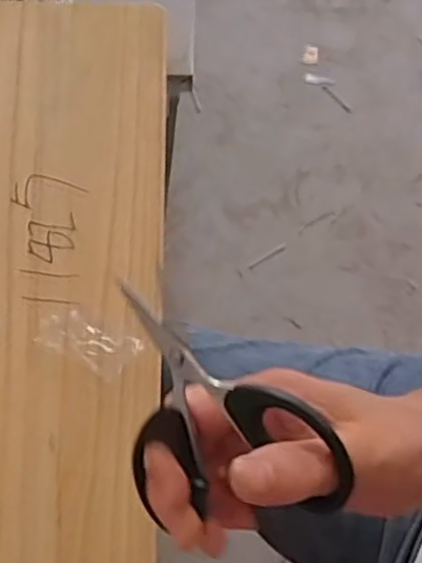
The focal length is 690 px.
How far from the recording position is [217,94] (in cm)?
120.2

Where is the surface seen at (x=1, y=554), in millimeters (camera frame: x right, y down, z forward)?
(-151, 195, 501)

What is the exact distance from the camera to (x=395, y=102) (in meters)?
1.21

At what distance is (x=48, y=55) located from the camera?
0.62 meters

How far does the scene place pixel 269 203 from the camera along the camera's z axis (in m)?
1.14

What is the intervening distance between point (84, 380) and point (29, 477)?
0.08 m

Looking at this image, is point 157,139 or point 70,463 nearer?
point 70,463

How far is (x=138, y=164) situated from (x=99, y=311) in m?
0.15

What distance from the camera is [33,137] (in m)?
0.61

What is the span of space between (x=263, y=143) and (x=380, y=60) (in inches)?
10.69

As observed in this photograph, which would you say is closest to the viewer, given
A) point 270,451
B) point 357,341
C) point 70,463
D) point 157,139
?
point 270,451

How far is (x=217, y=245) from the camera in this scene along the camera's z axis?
43.56 inches

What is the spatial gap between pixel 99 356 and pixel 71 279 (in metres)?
0.07

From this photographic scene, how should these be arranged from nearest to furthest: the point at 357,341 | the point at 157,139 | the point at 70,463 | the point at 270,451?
the point at 270,451 → the point at 70,463 → the point at 157,139 → the point at 357,341

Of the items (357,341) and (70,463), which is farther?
(357,341)

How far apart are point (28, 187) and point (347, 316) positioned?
0.64 metres

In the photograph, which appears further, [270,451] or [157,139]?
[157,139]

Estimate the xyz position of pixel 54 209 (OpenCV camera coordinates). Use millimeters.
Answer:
(-138, -64, 597)

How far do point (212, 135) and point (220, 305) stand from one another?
0.30m

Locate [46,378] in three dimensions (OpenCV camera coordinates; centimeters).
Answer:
(-13.1, 7.6, 54.8)

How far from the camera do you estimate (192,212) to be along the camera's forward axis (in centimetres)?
113.6

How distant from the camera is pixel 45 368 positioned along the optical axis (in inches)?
21.69

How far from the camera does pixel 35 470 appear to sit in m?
0.53
